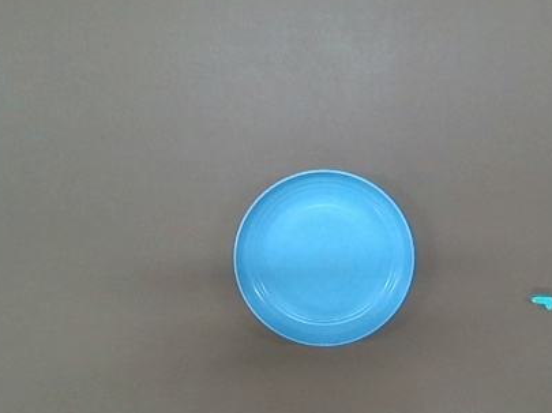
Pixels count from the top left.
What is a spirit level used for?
It is used to check whether a surface is perfectly horizontal or vertical.
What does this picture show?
A round blue plate sits on a plain grey-brown surface, with a small piece of something turquoise at the right edge.
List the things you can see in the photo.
A blue plate, a small turquoise object cut off at the right edge, and a plain grey-brown surface.
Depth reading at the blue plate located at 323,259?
Close to 593 mm.
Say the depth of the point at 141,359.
Around 629 mm.
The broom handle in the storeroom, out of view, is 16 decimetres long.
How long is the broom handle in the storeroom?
The broom handle is 16 decimetres long.
